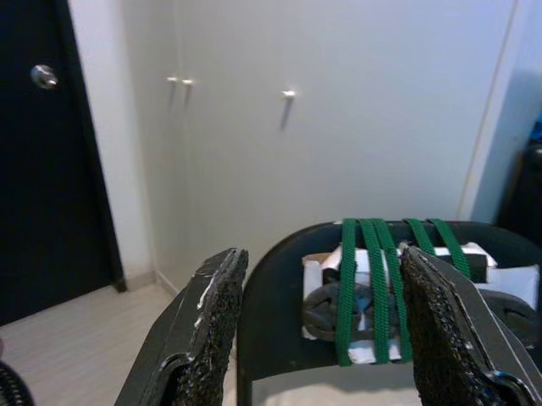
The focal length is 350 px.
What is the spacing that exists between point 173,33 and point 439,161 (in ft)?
2.444

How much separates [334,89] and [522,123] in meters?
0.272

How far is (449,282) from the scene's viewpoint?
0.085 m

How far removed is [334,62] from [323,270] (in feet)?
1.123

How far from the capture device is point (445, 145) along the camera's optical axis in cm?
45.8

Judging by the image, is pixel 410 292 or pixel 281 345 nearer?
pixel 410 292

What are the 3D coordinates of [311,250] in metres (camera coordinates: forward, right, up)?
(0.420, 0.042, -0.055)

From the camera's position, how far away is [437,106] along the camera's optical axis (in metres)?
0.452

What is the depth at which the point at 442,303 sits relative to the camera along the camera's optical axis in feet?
0.264

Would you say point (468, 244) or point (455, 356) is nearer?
point (455, 356)

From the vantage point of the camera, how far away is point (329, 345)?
41.8cm

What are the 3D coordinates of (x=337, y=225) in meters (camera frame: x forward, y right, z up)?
(0.433, 0.076, -0.025)

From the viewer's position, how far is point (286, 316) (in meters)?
0.414

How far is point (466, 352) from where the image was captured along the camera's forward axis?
0.068m

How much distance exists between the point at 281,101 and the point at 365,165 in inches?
8.47

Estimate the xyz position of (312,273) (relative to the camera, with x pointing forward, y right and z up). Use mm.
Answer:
(401, 42, -80)

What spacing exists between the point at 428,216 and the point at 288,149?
0.293 metres

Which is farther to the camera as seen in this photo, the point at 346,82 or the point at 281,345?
the point at 346,82

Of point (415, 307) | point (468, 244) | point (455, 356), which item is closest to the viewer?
point (455, 356)

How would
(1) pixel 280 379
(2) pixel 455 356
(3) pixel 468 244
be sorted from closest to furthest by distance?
(2) pixel 455 356 < (3) pixel 468 244 < (1) pixel 280 379

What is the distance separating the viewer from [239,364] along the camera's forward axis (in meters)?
0.420

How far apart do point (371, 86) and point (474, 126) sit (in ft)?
0.515

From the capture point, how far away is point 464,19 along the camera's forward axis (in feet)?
1.330
